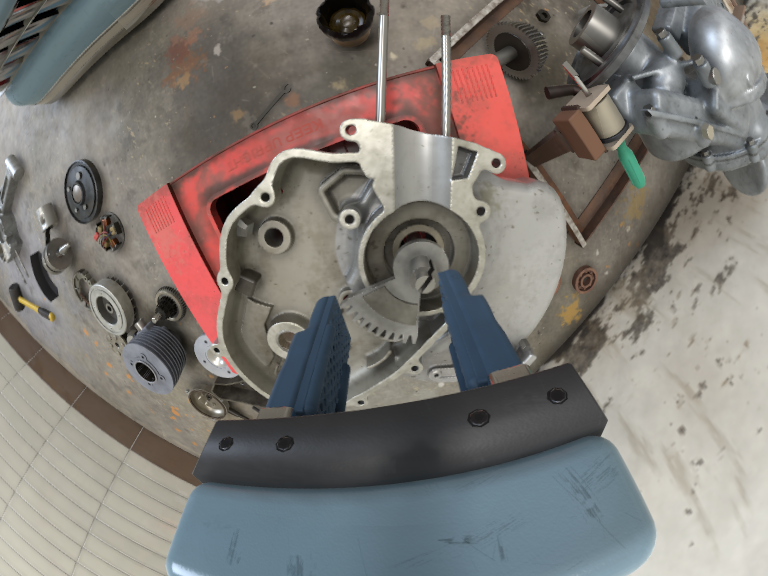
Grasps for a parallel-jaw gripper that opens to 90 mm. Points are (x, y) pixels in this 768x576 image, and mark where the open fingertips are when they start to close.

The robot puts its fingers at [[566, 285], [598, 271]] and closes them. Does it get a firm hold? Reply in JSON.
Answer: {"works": true}

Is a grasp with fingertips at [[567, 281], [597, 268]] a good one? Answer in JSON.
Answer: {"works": true}

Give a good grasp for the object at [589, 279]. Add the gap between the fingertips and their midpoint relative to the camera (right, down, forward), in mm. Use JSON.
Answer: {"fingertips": [[572, 293], [594, 262]], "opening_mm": 82, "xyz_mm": [418, -20, 539]}

